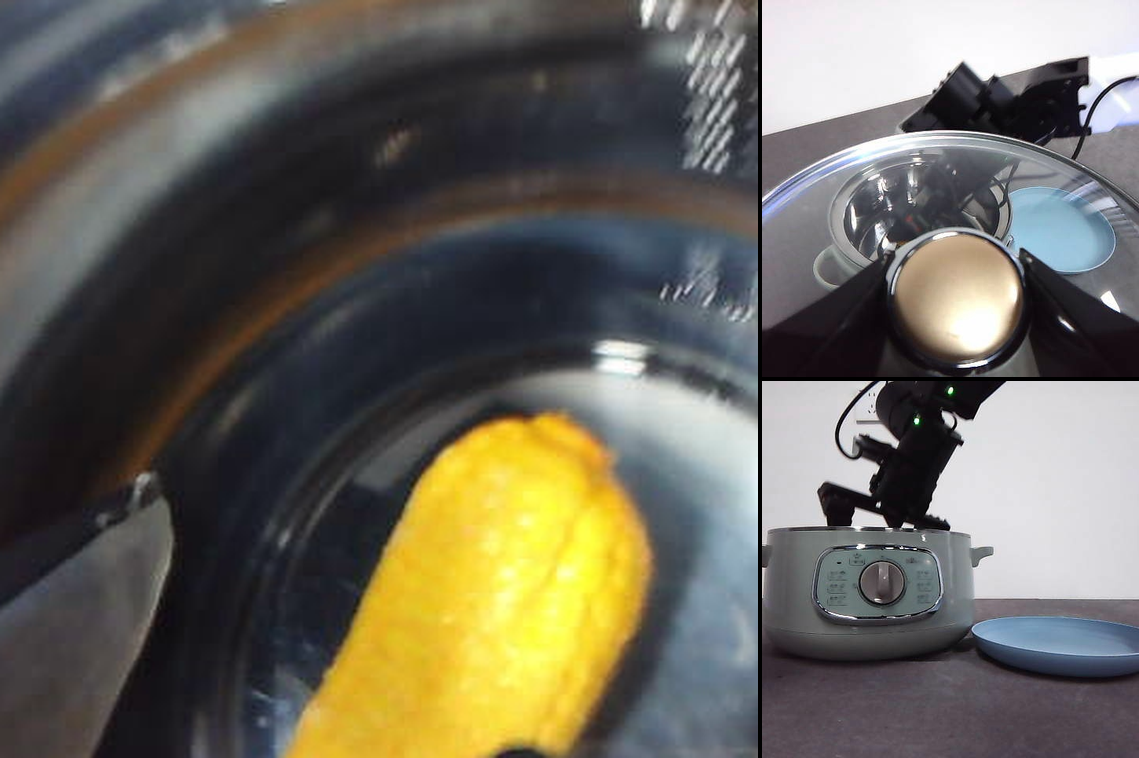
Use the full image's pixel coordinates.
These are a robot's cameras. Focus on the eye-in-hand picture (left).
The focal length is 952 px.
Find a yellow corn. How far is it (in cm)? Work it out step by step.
Position in the image: (479, 642)
Opposite edges: (363, 599), (590, 712)
Span in the image = sqrt((590 - 363)^2 + (712 - 599)^2) = 254 px
Actual span: about 4.0 cm
Distance from the camera = focal length * actual span / span in the image = 952 * 4.0 / 254 = 15.0 cm
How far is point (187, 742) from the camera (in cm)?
17.7
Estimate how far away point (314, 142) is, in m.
0.15
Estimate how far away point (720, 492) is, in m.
0.20
